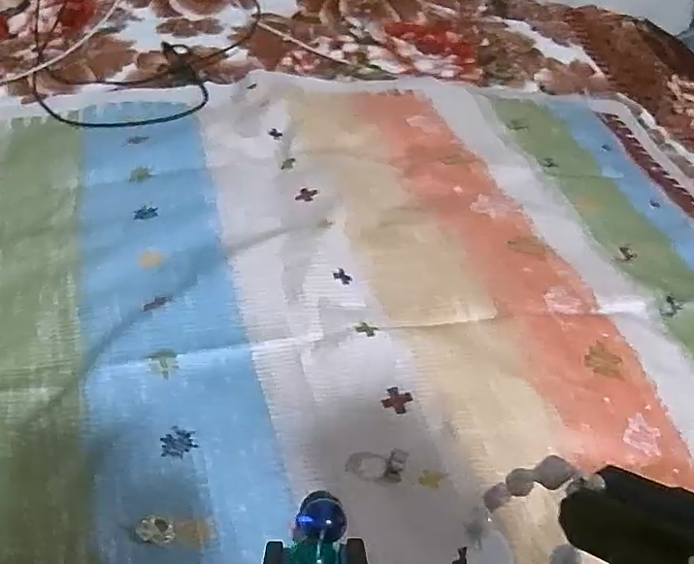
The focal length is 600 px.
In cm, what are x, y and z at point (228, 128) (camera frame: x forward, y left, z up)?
(60.8, 12.0, 16.5)

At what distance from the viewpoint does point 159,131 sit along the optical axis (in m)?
0.589

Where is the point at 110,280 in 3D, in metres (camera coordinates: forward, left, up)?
(0.425, 0.176, 0.007)

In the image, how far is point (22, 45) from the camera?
2.298 ft

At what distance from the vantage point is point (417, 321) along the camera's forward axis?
0.437m

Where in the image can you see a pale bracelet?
(507, 553)

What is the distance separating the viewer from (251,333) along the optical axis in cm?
40.3

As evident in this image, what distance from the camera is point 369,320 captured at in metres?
0.429

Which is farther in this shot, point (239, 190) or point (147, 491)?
point (239, 190)

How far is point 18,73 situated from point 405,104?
0.490 m

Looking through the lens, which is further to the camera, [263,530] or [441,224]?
[441,224]

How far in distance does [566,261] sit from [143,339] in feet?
1.258

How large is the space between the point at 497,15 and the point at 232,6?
45.1cm

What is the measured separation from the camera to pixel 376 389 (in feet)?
1.260

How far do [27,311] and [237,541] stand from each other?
23.3cm

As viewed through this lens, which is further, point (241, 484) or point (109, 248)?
point (109, 248)

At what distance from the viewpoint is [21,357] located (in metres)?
0.360

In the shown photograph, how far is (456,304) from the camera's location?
1.509 feet
